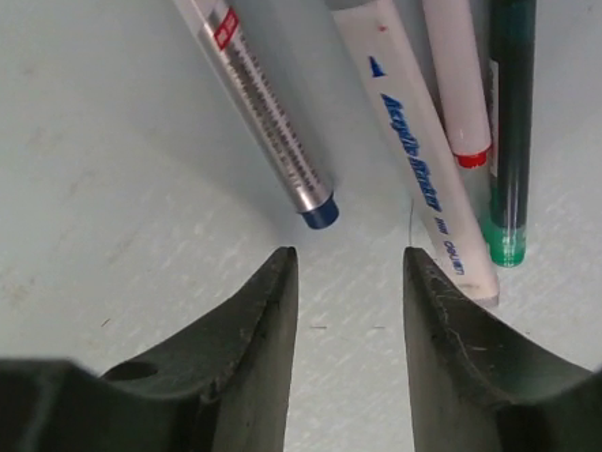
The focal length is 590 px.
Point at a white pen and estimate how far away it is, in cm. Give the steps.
Pixel: (425, 143)
Opposite edges: (365, 89), (418, 66)
Size in the image = √((418 − 365)² + (89 − 66)²) = 58 px
Physical size ≈ 1.2 cm
Depth = focal length × physical size / size in the image = 590 × 1.2 / 58 = 12.2 cm
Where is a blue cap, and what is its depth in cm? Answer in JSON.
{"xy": [318, 218], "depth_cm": 14.0}
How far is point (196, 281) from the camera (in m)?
0.157
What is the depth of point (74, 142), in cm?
13.0
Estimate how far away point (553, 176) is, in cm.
15.5
